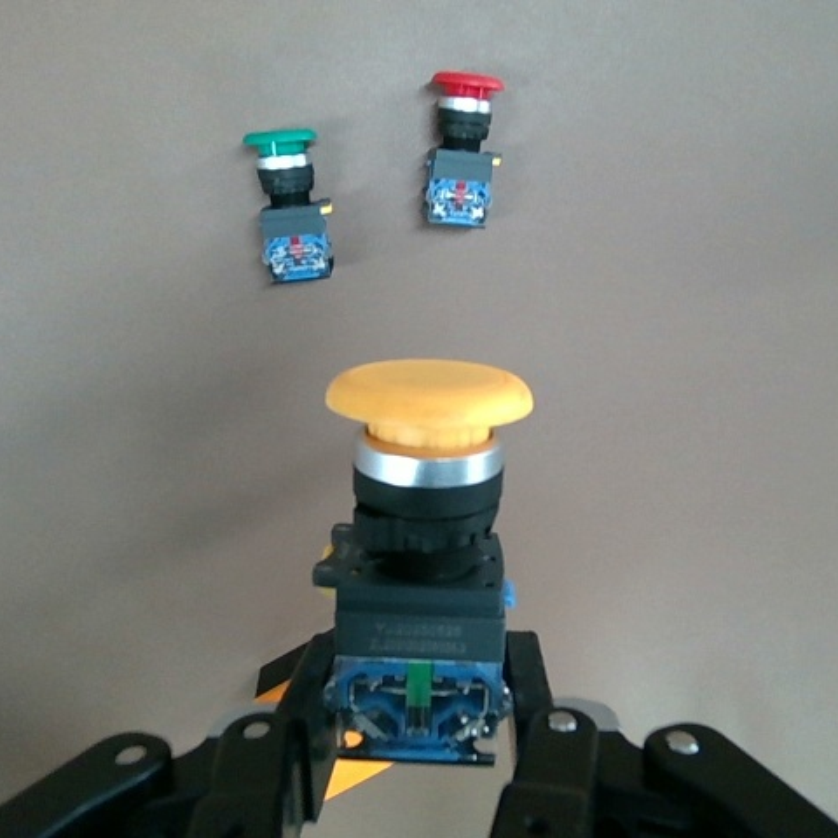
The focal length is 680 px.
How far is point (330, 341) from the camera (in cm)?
41.2
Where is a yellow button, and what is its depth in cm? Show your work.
Position in the image: (432, 405)
Edges: (329, 406), (531, 406)
Apparent size = 531 − 329 = 202 px
Actual size ≈ 4.0 cm
Distance = focal length × actual size ÷ apparent size = 680 × 4.0 ÷ 202 = 13.5 cm
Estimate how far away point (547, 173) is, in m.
0.397
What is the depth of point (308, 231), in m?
0.363
